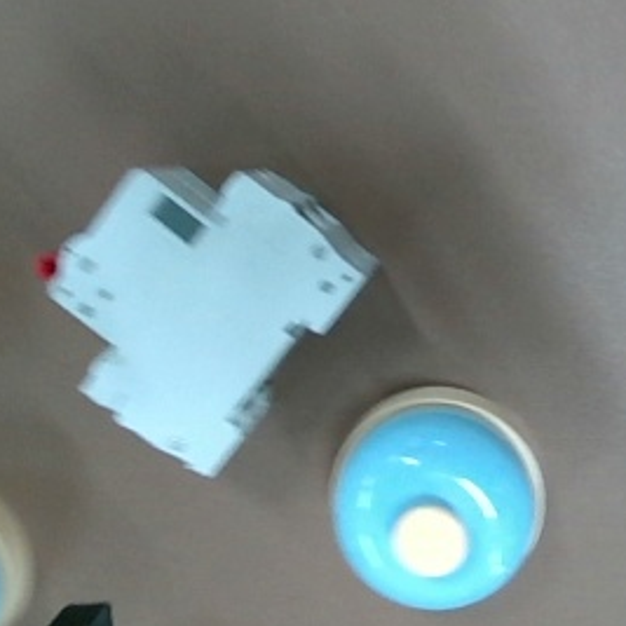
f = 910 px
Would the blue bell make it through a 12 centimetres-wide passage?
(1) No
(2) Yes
2
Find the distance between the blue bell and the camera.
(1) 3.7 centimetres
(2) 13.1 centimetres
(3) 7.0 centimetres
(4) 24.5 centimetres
4
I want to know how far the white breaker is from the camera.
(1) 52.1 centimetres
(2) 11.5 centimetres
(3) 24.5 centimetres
3
